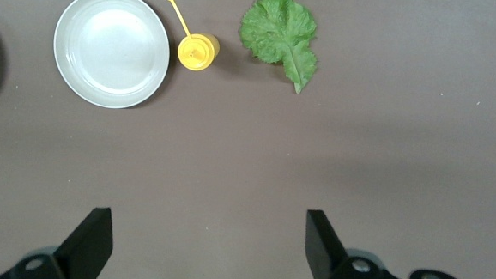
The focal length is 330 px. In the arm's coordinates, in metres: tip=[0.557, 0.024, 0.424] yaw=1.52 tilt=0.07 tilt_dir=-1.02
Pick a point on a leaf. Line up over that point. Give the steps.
Leaf: pixel (278, 27)
Going straight down, the gripper lands at: (238, 93)
Error right in the image ≈ 0.068 m
Error up in the image ≈ 0.113 m
Image right, in the arm's axes = (cos(yaw), sin(yaw)) = (cos(1.52), sin(1.52)) = (0.051, 0.999)
Image up, in the arm's axes = (-sin(yaw), cos(yaw)) = (-0.999, 0.051)
Move = error right × image right + error up × image up = 0.068 × (0.051, 0.999) + 0.113 × (-0.999, 0.051) = (-0.109, 0.074) m
Goal = tip + move = (0.557, 0.024) + (-0.109, 0.074) = (0.448, 0.098) m
Distance to move = √((-0.109)² + 0.074²) = 0.132 m
Lined up before the move (within 0.02 m)? 0.132 ≥ 0.02, so no
